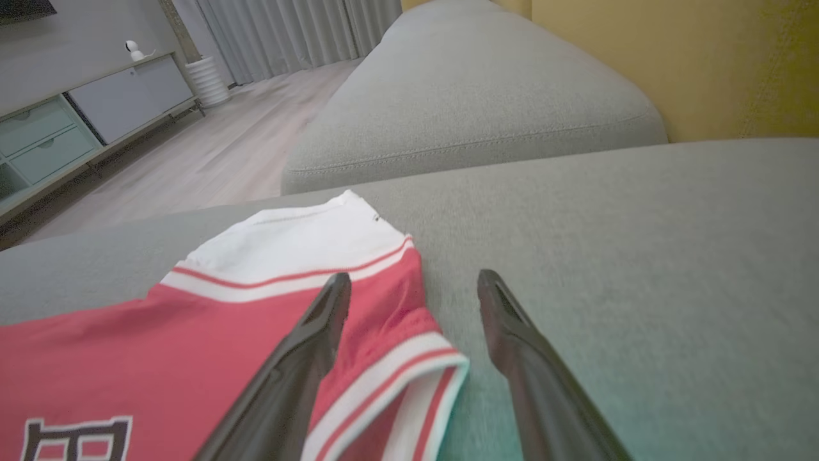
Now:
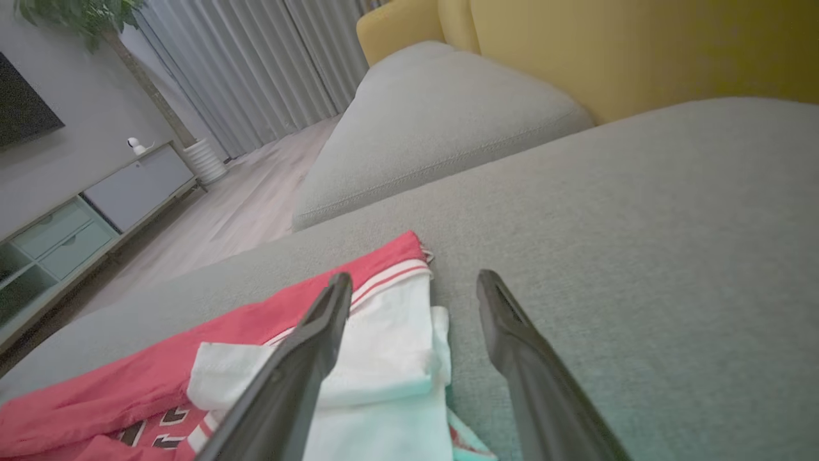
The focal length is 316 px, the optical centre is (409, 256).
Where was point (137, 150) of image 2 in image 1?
[134, 55]
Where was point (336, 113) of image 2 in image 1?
[357, 56]
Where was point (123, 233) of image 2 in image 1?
[107, 145]
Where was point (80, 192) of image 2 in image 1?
[65, 91]
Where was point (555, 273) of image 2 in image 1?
[681, 404]
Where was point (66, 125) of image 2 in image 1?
[58, 13]
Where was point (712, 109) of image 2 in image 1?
out of view
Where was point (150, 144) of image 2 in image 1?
[149, 52]
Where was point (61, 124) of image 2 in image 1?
[53, 11]
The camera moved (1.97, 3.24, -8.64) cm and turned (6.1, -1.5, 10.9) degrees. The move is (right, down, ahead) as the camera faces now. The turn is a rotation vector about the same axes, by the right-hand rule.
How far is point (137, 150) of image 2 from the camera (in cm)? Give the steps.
In image 1: (134, 55)
Lens distortion: too large to triangulate
Depth by eye ≈ 238.5 cm
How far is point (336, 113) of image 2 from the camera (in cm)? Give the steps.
In image 1: (357, 56)
Lens distortion: small
With the camera's turn undone = (357, 56) rotated by (-6.1, 1.5, -10.9) degrees = (337, 113)
Disparity in x = 337 − 336 = 1 px, too small to triangulate
Depth by eye ≈ 347.7 cm
